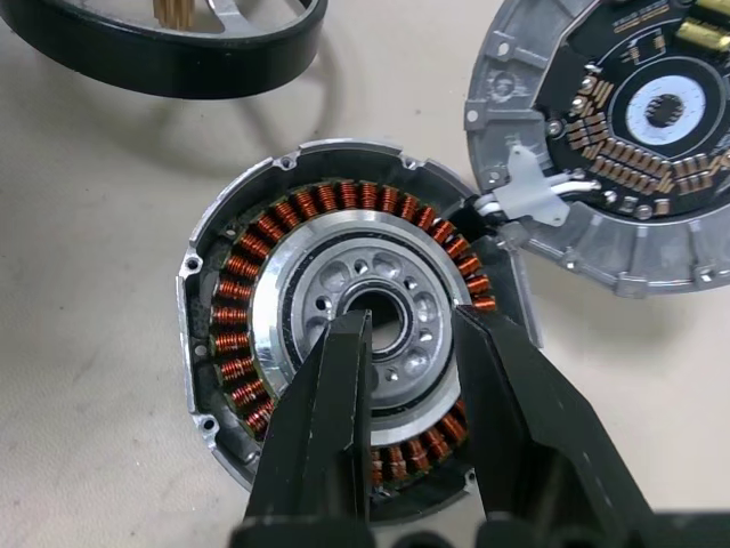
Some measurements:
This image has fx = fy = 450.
is the flat grey round lid at column 616, row 251 further away than 6 centimetres from cam
yes
Report the point-to-point distance between the surface at column 74, row 93 and the round grey motor housing at column 229, row 308. (in cm) A rough figure will do.
Looks like 8 centimetres.
i need the depth for the surface at column 227, row 494
(in cm) A rough figure will do.
Approximately 11 centimetres.
Which is nearer to the camera, would you say: the surface at column 359, row 109 or the surface at column 613, row 274?
The surface at column 613, row 274, it seems.
How far back from the lens is the round grey motor housing at column 229, row 308? (in cm) A rough figure will do.
Somewhere near 10 centimetres.
Identify whichever of the surface at column 74, row 93 and the surface at column 266, row 344 lies farther from the camera.
The more distant is the surface at column 74, row 93.
Distance of the surface at column 199, row 86 from the lens? (in cm) A rough figure will do.
I'd say 10 centimetres.
how far apart the surface at column 227, row 494 and the surface at column 203, row 376
(in cm) A rough figure will do.
Roughly 3 centimetres.
